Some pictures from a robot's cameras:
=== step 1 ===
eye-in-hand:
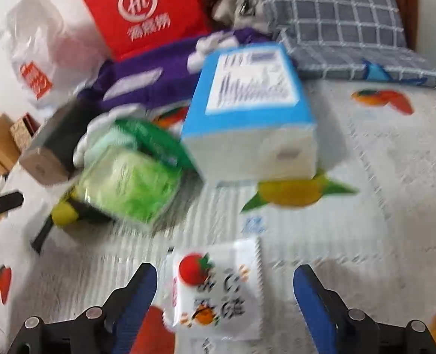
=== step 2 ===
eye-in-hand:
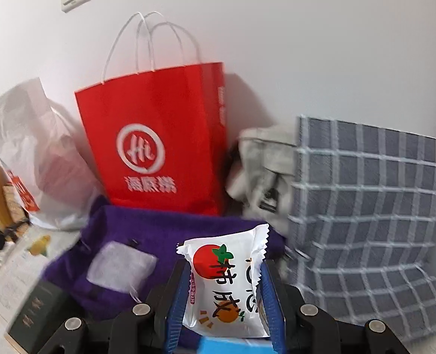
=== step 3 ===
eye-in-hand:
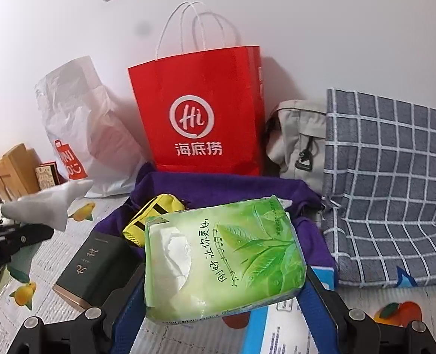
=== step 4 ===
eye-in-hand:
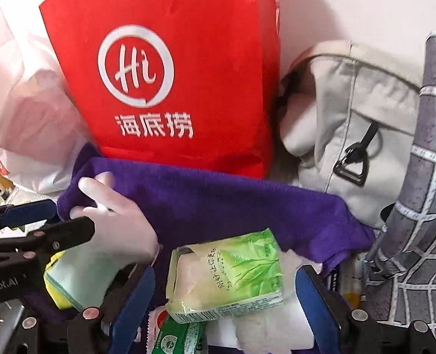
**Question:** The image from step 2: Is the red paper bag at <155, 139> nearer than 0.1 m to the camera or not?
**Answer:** Nope

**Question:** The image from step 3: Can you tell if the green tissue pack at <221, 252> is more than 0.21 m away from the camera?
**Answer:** Nope

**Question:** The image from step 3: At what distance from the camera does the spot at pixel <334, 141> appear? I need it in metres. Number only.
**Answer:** 0.309

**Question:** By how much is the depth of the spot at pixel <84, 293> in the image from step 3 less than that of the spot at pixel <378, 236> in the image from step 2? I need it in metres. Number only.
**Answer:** 0.037

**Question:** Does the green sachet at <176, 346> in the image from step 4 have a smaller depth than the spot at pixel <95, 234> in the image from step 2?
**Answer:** Yep

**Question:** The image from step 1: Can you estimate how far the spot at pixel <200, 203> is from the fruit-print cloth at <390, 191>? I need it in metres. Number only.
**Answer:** 0.152

